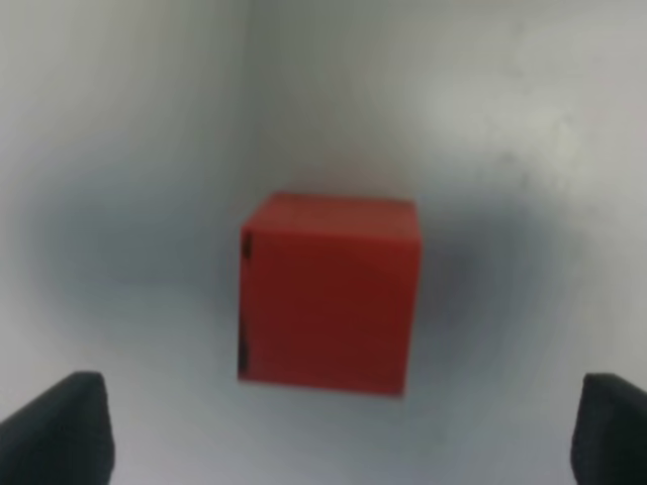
Tell me the distance from the camera to the spot at [145, 356]. Answer in inches. No need to be exact. Reply in plain English.
Estimated at 8 in.

am i right that the spot at [163, 113] is further from camera than the spot at [254, 399]
Reply YES or NO.
NO

please estimate depth for the spot at [417, 21]
Answer in inches. No need to be exact. Reply in plain English.
Looks like 6 in.

If I'm looking through this camera, how far away is the spot at [562, 62] in inches? No need to be exact. Reply in plain English.
I'd say 6 in.

Which one is more in the foreground, the spot at [386, 341] or the spot at [588, 136]? Reply in plain English.
The spot at [386, 341], it seems.

How far is the spot at [417, 21] from the spot at [386, 341] in inches? No need to be exact. Reply in plain English.
It's about 3 in.

Can you estimate how far the spot at [588, 136] is from the spot at [145, 356] in inches? No need to be exact. Reply in plain English.
~6 in

